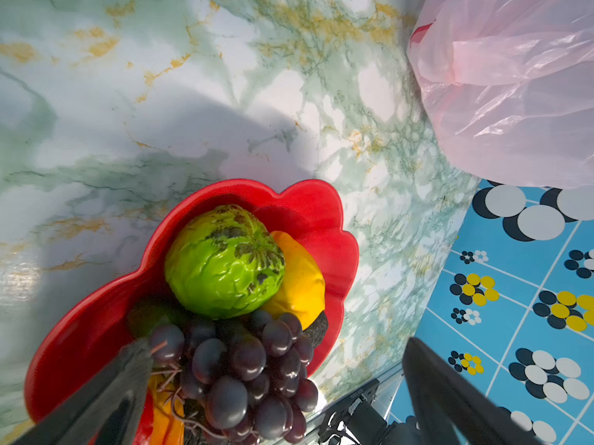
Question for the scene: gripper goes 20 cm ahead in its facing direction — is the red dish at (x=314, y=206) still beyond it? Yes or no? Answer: no
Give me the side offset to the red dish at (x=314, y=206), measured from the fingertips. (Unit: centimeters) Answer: right 3.5 cm
